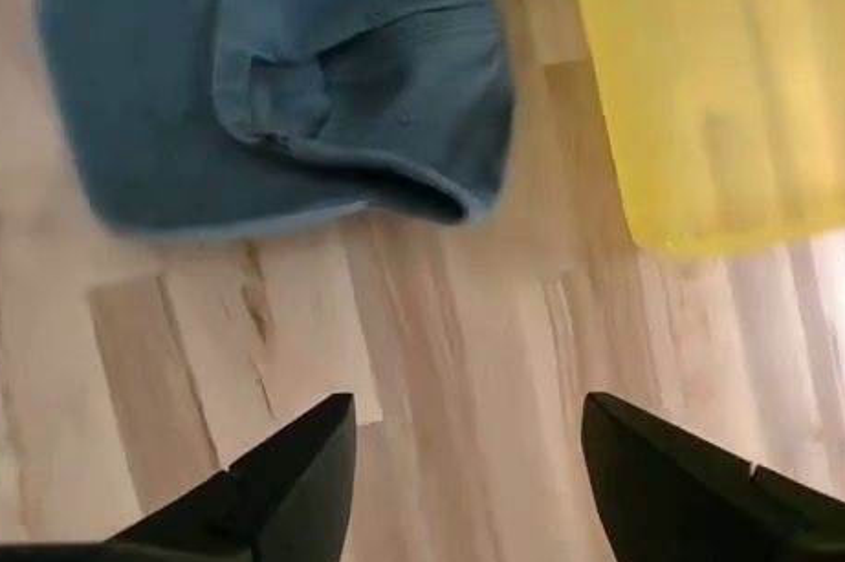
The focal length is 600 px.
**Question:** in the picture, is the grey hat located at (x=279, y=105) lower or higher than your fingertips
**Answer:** Higher.

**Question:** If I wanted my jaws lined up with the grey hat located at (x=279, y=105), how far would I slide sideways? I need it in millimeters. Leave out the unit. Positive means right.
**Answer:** -87

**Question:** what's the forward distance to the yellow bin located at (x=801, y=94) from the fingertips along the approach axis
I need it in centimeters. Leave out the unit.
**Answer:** 30.0

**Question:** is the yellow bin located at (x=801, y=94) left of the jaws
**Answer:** No.

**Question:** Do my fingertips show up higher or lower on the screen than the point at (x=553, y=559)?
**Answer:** Higher.

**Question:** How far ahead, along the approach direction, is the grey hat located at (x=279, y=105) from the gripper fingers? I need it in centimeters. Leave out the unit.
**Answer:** 23.3

